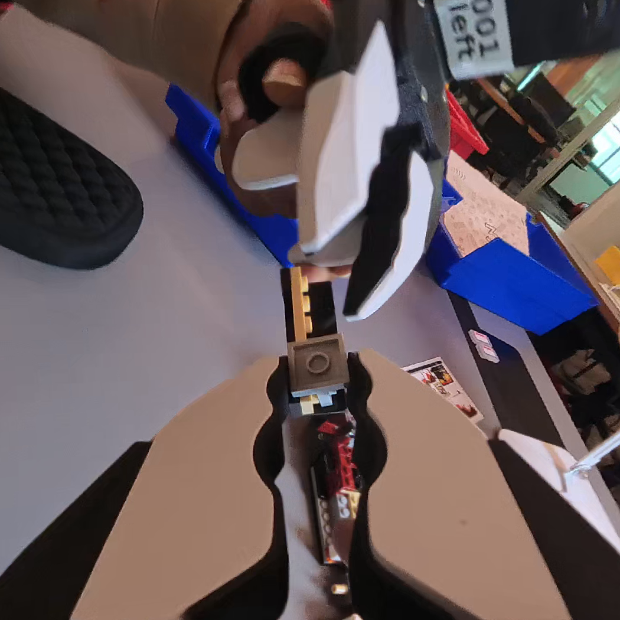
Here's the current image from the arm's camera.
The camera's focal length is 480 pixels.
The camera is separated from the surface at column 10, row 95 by 370 millimeters.
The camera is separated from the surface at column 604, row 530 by 480 millimeters.
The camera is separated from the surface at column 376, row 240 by 185 millimeters.
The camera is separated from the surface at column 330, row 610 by 244 millimeters.
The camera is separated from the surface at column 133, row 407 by 269 millimeters.
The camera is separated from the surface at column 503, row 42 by 225 millimeters.
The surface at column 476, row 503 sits 75 millimeters from the camera.
